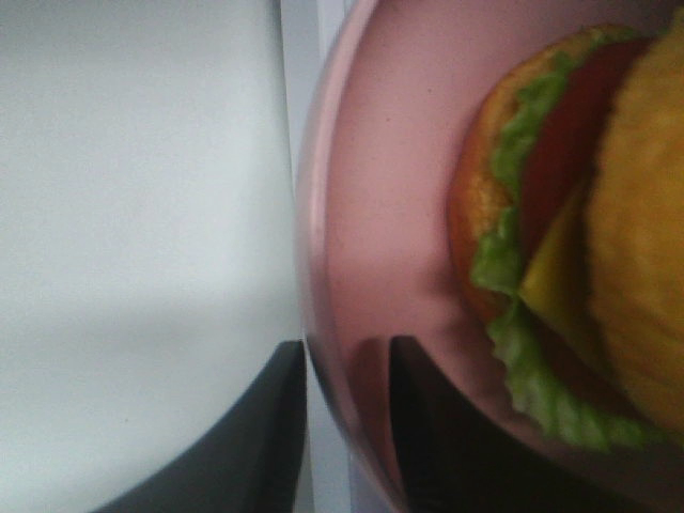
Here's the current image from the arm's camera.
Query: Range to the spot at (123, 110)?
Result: roughly 17 centimetres
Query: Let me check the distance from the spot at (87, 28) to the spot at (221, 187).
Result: roughly 6 centimetres
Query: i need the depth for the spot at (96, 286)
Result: roughly 16 centimetres
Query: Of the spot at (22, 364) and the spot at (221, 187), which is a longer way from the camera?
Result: the spot at (221, 187)
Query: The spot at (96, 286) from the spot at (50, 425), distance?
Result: roughly 4 centimetres
